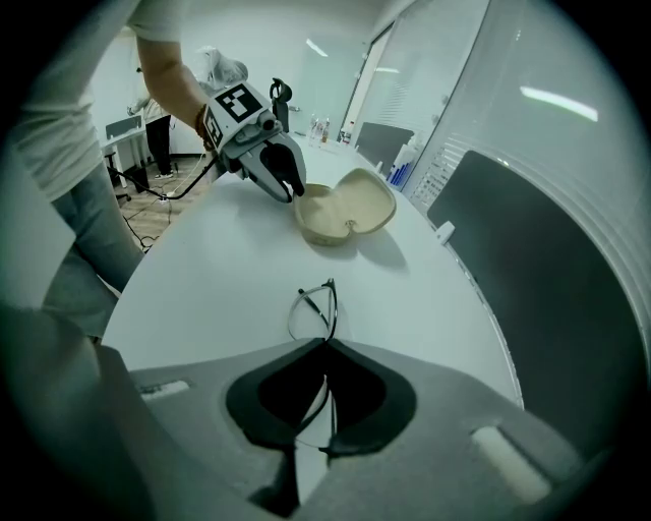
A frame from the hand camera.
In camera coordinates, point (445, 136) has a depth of 375 millimeters.
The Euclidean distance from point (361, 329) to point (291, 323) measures 75 millimeters.
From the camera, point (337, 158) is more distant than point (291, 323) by 568 millimeters.
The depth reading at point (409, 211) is 463 millimeters.
